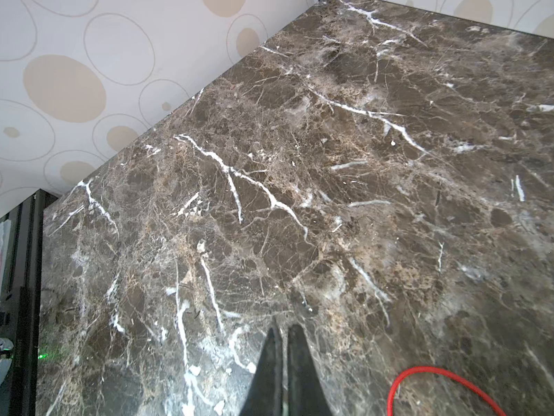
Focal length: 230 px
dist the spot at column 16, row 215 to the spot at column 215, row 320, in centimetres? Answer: 49.5 centimetres
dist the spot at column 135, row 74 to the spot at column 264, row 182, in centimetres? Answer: 35.8 centimetres
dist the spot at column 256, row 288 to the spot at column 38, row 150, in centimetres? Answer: 49.5 centimetres
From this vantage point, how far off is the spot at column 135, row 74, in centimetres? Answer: 45.1 centimetres
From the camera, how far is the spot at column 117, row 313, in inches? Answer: 11.2 inches
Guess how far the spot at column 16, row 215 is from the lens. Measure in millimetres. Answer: 463 millimetres
